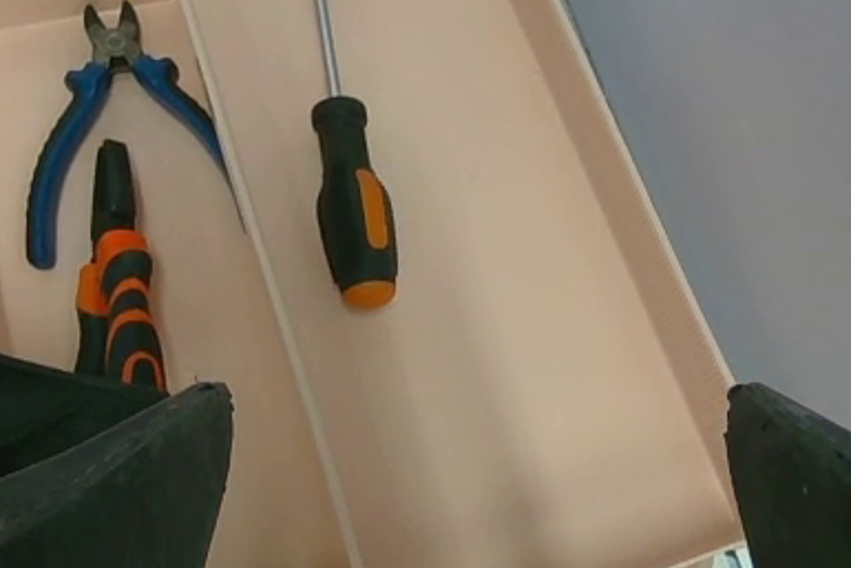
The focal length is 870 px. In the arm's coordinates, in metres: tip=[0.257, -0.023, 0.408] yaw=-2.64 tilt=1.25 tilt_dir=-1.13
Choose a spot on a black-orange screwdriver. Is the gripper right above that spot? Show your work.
Black-orange screwdriver: pixel (352, 204)
Spot straight below the gripper: (395, 537)
Offset right in the image ≈ -0.024 m
Offset up in the image ≈ 0.129 m
Image right, in the arm's axes = (cos(yaw), sin(yaw)) = (cos(-2.64), sin(-2.64)) = (-0.877, -0.481)
Image up, in the arm's axes = (-sin(yaw), cos(yaw)) = (0.481, -0.877)
Move = offset right × image right + offset up × image up = -0.024 × (-0.877, -0.481) + 0.129 × (0.481, -0.877) = (0.083, -0.102) m
New position = tip + move = (0.257, -0.023) + (0.083, -0.102) = (0.340, -0.125) m
Distance to move = √(0.083² + (-0.102)²) = 0.132 m
Lined up (within 0.02 m)? 0.132 ≥ 0.02, so no
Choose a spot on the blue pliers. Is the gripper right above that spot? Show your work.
Blue pliers: pixel (116, 45)
Spot straight below the gripper: (395, 537)
Offset right in the image ≈ -0.153 m
Offset up in the image ≈ 0.253 m
Image right, in the arm's axes = (cos(yaw), sin(yaw)) = (cos(-2.64), sin(-2.64)) = (-0.877, -0.481)
Image up, in the arm's axes = (-sin(yaw), cos(yaw)) = (0.481, -0.877)
Move = offset right × image right + offset up × image up = -0.153 × (-0.877, -0.481) + 0.253 × (0.481, -0.877) = (0.256, -0.148) m
New position = tip + move = (0.257, -0.023) + (0.256, -0.148) = (0.513, -0.171) m
Distance to move = √(0.256² + (-0.148)²) = 0.296 m
Lined up (within 0.02 m)? 0.296 ≥ 0.02, so no
